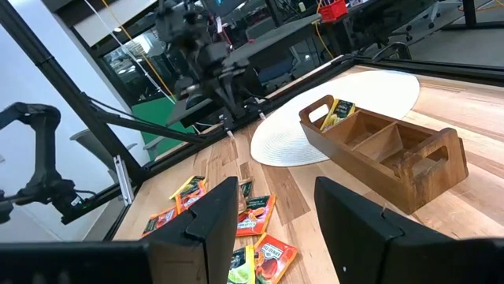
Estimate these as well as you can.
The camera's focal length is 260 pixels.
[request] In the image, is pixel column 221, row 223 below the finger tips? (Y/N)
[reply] Y.
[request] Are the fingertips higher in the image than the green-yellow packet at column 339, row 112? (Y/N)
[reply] N.
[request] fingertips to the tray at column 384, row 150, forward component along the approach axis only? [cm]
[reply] The tray at column 384, row 150 is 20.7 cm ahead.
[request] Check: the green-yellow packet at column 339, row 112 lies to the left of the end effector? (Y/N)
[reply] N.
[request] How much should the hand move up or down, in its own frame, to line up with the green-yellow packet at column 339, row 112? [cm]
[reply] You'd move 4.8 cm down.
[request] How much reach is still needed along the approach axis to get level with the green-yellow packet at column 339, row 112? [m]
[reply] Estimated 0.325 m.
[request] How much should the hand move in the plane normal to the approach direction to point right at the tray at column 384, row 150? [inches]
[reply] Move the gripper 6.0 in to the right and 2.7 in down.
